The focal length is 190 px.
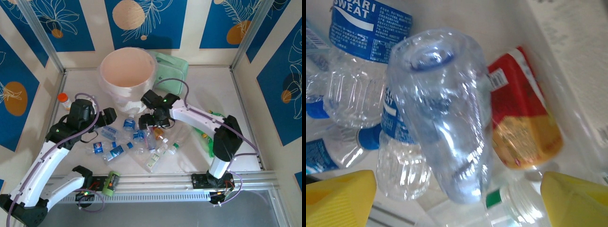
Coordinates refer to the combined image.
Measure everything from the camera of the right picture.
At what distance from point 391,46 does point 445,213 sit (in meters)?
0.23

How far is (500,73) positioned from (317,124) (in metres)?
0.24

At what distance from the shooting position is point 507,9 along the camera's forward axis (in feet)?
0.55

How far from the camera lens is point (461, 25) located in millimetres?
181

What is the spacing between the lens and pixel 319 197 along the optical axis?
0.07 metres

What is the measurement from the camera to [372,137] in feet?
0.67

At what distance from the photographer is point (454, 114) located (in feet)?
0.38

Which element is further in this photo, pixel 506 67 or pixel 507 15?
pixel 507 15

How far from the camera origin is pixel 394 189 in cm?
19.0

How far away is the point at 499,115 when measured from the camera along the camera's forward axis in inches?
5.47

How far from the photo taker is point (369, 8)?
13.8cm

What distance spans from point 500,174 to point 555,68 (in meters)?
0.14

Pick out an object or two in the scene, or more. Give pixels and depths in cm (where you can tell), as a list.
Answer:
- red-labelled bottle [518, 119]: 13.5 cm
- clear tilted bottle [443, 119]

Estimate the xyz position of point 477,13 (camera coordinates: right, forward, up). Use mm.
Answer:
(20, 174, 95)

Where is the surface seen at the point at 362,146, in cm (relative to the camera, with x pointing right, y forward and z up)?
(-10.6, 20.9, -3.7)

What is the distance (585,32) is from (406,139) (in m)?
0.15

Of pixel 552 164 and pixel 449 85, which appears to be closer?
pixel 449 85

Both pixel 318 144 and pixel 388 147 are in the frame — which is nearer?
pixel 388 147
